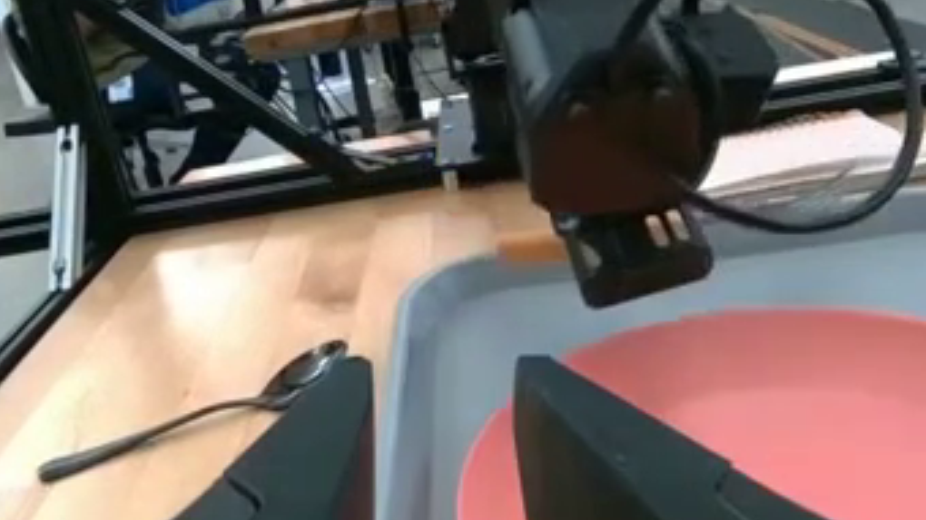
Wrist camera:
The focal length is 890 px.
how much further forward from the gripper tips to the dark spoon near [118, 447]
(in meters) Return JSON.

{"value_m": 0.308}

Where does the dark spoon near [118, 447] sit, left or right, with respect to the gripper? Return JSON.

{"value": "left"}

